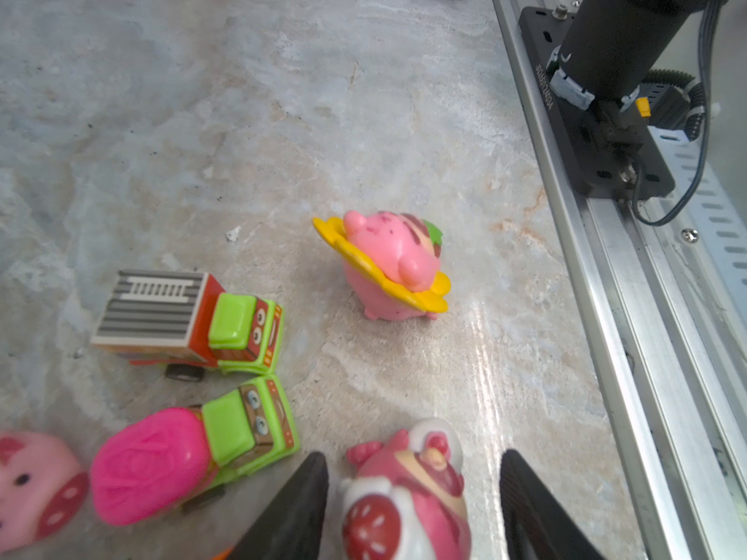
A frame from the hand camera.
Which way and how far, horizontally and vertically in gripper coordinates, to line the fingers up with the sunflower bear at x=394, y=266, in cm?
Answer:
left: 0.5 and up: 4.6
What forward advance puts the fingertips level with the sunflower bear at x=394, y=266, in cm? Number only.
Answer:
3.6
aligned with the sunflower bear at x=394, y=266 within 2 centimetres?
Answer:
no
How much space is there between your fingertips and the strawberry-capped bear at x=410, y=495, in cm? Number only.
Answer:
2.0
